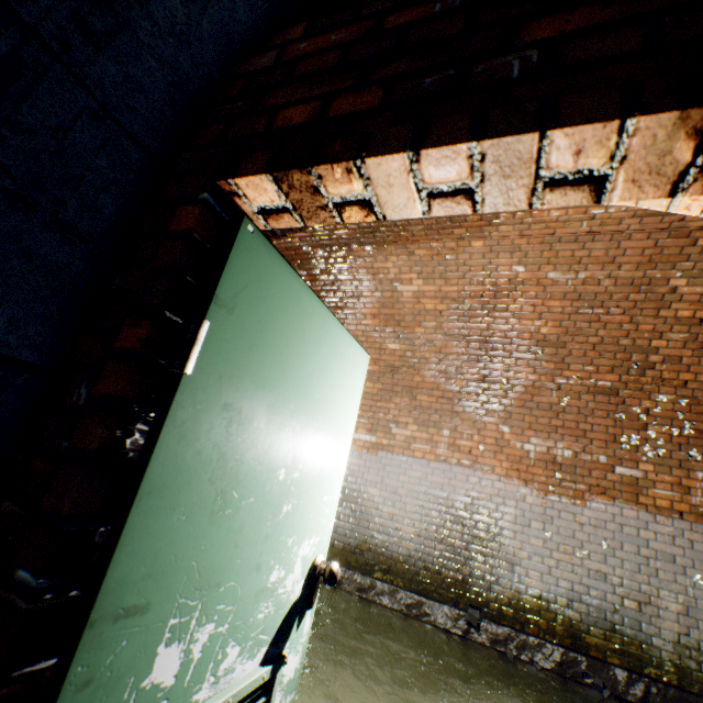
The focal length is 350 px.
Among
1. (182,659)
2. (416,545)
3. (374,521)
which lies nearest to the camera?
(182,659)

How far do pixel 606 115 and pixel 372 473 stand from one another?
5.22m

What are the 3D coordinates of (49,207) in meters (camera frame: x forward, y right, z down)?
(0.83, -0.71, -0.34)

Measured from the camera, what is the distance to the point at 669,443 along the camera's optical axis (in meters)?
4.12

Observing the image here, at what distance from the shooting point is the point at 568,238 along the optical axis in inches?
150

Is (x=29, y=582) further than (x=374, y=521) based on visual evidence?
No

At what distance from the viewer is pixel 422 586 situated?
179 inches

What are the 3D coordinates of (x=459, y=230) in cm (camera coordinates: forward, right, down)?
(394, 121, -136)

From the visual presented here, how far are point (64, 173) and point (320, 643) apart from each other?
426cm

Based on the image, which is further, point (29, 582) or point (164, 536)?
point (164, 536)

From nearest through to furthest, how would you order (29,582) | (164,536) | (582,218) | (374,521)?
(29,582) → (164,536) → (582,218) → (374,521)

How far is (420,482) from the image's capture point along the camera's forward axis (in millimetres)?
5000

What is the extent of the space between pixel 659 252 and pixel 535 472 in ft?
9.39

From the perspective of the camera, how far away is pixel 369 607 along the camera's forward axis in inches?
174

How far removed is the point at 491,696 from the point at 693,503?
2997mm

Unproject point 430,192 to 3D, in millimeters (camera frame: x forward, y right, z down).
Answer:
(757, 169, -342)

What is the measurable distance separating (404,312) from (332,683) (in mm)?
4266

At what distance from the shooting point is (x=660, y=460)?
4.12 m

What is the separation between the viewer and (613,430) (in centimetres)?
435

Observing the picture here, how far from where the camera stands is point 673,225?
3266 mm

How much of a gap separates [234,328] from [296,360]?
1.05ft

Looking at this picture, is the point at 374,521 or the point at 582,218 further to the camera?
the point at 374,521

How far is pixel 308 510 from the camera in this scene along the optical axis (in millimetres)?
1386
